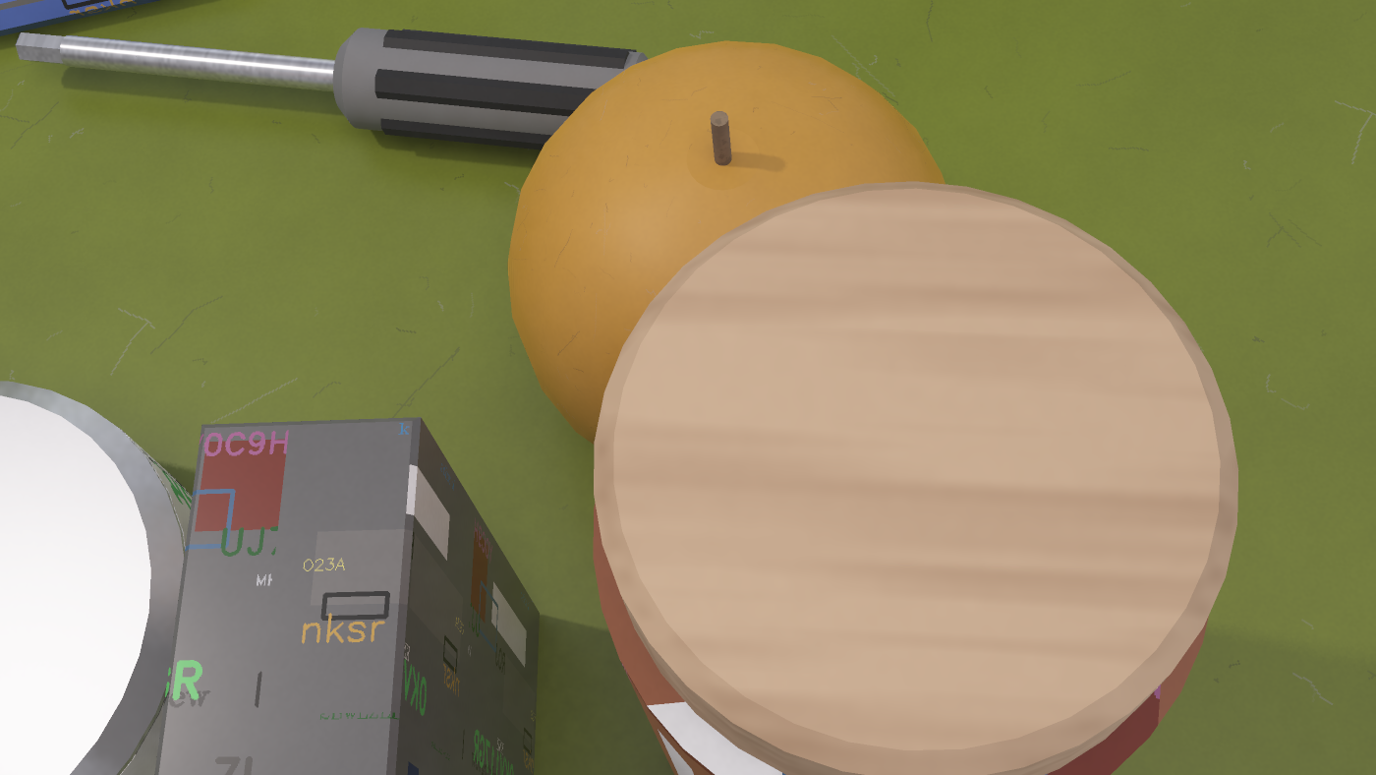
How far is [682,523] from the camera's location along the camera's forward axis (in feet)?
0.42

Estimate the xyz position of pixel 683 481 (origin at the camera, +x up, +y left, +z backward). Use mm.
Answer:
(-8, 0, -130)

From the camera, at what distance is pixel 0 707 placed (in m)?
0.23

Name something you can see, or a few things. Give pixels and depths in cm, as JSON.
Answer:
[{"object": "screwdriver", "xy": [390, 78], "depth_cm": 28.7}]

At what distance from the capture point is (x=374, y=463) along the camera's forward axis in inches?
7.06

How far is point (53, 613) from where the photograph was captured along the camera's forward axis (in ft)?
0.76

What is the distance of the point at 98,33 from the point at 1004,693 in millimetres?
271

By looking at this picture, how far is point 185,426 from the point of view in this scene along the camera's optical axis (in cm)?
28.3

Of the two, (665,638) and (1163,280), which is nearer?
(665,638)

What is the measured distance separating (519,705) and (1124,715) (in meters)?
0.14

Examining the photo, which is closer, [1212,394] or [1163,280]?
[1212,394]

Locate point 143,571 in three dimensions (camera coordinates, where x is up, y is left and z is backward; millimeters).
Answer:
(-29, 84, -234)

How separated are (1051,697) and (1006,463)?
2.0cm

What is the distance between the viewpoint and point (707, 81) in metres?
0.23

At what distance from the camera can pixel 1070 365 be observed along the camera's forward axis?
5.17 inches

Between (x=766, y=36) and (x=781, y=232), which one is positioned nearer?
(x=781, y=232)

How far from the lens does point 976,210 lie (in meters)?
0.14

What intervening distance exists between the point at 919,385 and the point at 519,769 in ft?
0.43
